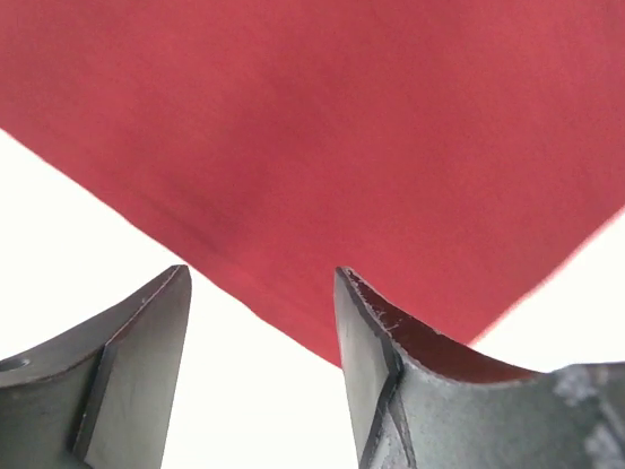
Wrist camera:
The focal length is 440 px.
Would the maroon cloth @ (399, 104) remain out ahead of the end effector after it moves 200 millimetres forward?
nope

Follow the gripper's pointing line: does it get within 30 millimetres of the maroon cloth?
nope

